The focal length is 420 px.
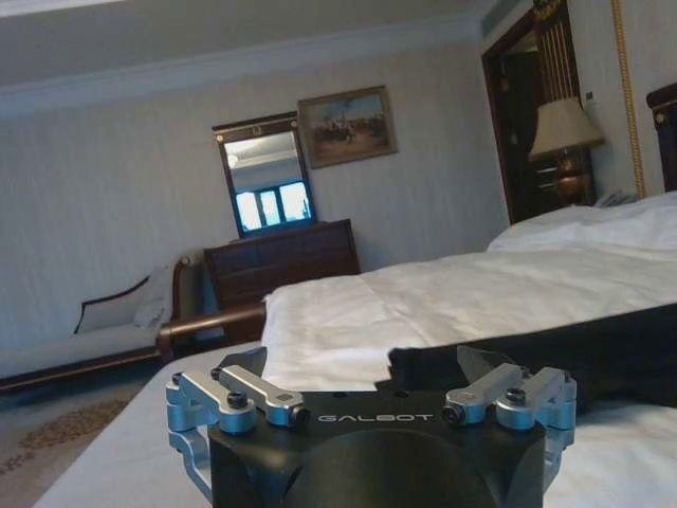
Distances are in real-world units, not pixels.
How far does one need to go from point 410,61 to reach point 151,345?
3.204 meters

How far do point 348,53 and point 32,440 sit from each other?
363.2 centimetres

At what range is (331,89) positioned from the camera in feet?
12.108

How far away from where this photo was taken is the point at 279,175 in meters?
3.651

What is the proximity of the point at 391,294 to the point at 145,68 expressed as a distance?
133.72 inches

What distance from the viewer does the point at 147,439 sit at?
96.7 cm

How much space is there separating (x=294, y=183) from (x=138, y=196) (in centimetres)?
134.1

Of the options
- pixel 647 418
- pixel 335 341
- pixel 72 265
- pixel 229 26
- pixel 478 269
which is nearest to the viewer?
pixel 647 418

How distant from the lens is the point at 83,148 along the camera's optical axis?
3491 millimetres

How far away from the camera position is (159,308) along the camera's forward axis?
304.1 centimetres

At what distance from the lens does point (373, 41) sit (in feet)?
12.163

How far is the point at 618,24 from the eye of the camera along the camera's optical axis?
232.0 centimetres

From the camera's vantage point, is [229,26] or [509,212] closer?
[229,26]

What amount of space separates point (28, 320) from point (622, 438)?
429.3 centimetres

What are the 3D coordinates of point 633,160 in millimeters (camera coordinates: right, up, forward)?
(1701, 574, 2414)

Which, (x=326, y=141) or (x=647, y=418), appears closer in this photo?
(x=647, y=418)

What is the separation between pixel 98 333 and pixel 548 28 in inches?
151.01

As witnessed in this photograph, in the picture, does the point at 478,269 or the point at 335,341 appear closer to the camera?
the point at 335,341

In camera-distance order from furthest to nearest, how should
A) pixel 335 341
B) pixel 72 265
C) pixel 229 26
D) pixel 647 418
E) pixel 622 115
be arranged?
pixel 72 265, pixel 229 26, pixel 622 115, pixel 335 341, pixel 647 418

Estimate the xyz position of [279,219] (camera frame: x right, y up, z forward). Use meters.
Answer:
(-0.534, 0.346, 3.675)

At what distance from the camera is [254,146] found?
3.606 meters

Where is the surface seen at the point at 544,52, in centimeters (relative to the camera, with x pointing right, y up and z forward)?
(143.9, 146.1, 293.4)

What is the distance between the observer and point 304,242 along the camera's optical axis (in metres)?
3.249
